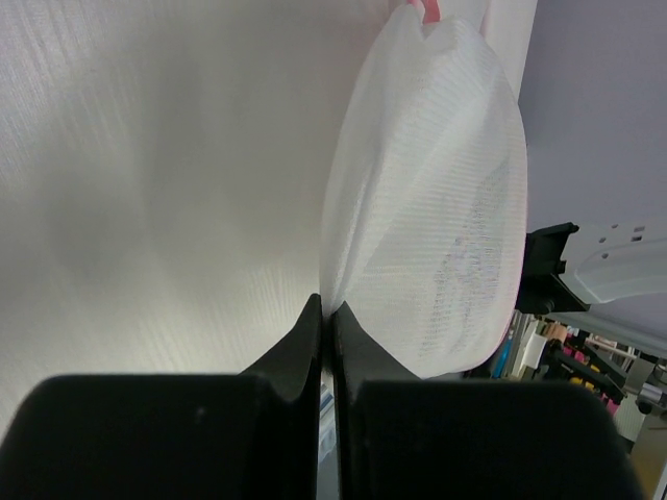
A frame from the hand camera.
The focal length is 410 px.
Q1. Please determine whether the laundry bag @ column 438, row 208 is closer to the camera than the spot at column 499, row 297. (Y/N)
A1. Y

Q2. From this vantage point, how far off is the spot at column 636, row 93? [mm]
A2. 568 mm

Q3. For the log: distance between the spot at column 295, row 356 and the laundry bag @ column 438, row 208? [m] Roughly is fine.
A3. 0.08 m

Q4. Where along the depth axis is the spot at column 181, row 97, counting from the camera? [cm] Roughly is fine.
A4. 16 cm

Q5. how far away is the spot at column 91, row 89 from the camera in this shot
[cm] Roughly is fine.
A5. 13 cm

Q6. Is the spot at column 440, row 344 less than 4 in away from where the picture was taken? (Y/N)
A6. N

